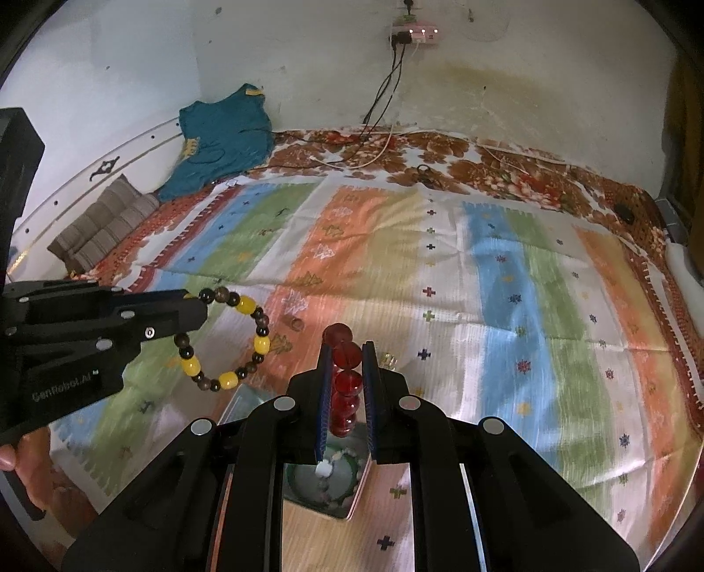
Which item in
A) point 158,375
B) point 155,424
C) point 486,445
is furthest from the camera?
point 158,375

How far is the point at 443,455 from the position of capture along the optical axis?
57 mm

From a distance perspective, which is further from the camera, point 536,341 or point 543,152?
point 543,152

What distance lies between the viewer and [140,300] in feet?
0.344

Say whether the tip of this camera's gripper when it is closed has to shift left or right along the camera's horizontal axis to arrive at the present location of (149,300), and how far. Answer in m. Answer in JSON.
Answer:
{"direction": "left", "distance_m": 0.101}

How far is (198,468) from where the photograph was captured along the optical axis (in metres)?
0.048

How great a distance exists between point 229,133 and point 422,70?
2.405 feet

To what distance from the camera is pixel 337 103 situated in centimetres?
85.9

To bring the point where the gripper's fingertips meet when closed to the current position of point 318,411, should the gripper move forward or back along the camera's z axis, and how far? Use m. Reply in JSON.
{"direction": "back", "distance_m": 0.053}

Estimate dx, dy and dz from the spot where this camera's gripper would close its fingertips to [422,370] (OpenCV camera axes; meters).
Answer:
(0.085, 0.065, 0.184)

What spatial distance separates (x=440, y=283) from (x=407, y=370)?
161 millimetres

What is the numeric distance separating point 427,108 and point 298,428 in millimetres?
1020

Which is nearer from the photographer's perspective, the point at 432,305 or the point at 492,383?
the point at 492,383

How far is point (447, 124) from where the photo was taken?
31.40 inches

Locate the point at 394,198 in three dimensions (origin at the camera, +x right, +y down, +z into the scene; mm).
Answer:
(102, -212, 610)

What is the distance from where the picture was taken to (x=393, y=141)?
83.6 centimetres

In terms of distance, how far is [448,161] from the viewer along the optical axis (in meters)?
0.743

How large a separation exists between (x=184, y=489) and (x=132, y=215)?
2.939ft

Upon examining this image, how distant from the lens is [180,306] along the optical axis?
119 millimetres

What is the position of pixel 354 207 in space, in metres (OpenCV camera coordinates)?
(0.008, -0.177, 0.583)

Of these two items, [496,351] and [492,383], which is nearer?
[492,383]

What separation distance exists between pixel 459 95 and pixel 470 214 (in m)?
0.522

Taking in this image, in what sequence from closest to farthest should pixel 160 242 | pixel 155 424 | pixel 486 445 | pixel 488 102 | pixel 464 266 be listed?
1. pixel 486 445
2. pixel 155 424
3. pixel 464 266
4. pixel 160 242
5. pixel 488 102

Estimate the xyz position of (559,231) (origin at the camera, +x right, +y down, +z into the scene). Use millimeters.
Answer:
(524, -143, 523)

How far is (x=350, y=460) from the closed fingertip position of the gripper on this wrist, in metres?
0.175

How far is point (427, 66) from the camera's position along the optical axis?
0.660 m

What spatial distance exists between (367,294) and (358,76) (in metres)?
0.853
